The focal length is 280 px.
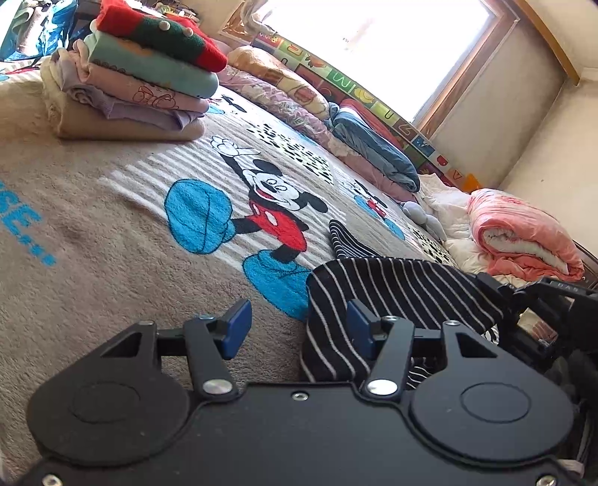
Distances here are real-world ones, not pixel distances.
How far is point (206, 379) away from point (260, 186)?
0.370 metres

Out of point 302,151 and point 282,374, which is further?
point 302,151

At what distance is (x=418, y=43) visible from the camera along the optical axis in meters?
1.449

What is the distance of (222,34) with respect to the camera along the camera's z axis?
1.385 meters

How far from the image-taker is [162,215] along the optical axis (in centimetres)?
22.2

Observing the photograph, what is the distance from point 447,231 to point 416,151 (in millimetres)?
674

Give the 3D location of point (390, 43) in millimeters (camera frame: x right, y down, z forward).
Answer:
(610, -1335, 1471)

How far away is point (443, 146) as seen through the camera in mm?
1680

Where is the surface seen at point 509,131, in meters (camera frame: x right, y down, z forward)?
(1.599, -0.840, 1.559)

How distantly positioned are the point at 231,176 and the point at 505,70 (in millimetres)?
2210

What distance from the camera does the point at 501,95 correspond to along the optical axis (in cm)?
144.2

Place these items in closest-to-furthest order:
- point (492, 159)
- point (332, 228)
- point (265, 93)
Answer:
point (332, 228), point (265, 93), point (492, 159)

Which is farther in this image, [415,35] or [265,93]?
[415,35]

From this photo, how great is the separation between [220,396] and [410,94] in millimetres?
2057

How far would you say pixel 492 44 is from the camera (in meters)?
1.258

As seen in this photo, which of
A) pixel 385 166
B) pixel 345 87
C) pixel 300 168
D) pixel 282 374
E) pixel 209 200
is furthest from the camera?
pixel 345 87

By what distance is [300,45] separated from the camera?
1.375 metres

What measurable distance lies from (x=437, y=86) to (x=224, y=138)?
70.10 inches

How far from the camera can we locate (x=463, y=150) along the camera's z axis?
168.0cm

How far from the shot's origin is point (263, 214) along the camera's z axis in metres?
0.339

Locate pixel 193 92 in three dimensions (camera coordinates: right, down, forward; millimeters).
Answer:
(-145, -201, 321)

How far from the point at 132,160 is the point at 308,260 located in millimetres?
230

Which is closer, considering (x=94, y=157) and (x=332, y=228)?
(x=94, y=157)
